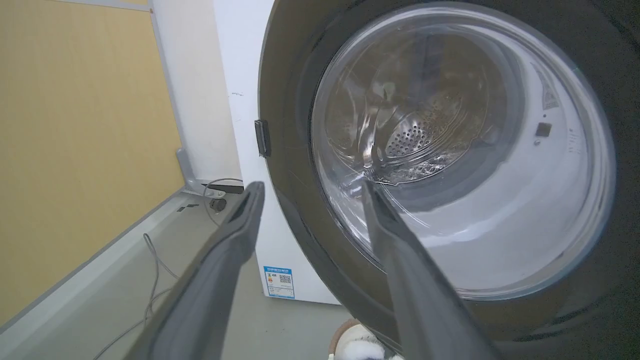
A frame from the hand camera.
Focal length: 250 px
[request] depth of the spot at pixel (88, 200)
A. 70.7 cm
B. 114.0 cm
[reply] A
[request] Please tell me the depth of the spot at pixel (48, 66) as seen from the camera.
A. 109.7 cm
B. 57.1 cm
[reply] B
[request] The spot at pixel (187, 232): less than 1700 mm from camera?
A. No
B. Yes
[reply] B
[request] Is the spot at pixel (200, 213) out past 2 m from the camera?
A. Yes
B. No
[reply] B
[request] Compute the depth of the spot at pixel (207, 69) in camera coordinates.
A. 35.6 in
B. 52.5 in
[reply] A
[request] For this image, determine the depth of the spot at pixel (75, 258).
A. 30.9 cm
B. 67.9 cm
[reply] B
